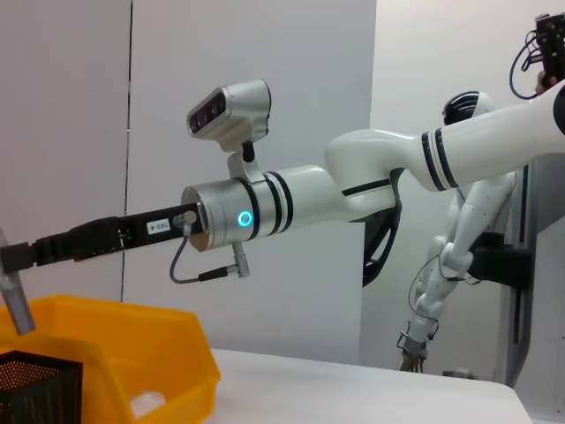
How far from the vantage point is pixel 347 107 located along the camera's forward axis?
2.805ft

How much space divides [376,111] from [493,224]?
812 millimetres

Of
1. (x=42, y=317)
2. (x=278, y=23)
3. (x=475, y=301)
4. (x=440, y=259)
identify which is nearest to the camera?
(x=42, y=317)

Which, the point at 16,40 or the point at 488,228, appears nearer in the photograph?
the point at 16,40

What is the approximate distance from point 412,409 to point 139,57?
658mm

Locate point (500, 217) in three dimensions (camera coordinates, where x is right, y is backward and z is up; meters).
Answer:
(0.772, -1.872, -0.012)

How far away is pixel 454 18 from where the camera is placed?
2.366 m

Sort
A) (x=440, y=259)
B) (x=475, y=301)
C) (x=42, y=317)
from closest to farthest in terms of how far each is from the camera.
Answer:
(x=42, y=317) → (x=440, y=259) → (x=475, y=301)

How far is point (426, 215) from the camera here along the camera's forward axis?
246.1 centimetres

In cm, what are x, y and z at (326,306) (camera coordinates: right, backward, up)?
(8.0, -86.5, -14.8)

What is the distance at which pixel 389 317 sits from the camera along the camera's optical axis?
2500 mm

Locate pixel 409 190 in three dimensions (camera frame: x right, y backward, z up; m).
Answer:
(0.606, -2.461, 0.109)

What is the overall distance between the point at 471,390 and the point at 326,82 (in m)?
0.496

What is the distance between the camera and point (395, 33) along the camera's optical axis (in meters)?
2.400

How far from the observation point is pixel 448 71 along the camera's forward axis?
7.800 ft

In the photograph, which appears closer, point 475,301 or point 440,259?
point 440,259

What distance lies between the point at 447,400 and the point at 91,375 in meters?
0.440

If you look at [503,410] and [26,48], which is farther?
[26,48]

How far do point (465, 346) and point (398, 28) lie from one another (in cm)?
144.0

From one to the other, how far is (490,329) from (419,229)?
53.0cm

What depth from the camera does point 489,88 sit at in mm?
2362

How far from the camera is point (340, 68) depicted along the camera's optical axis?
2.803 ft

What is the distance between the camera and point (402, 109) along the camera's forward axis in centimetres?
241.8
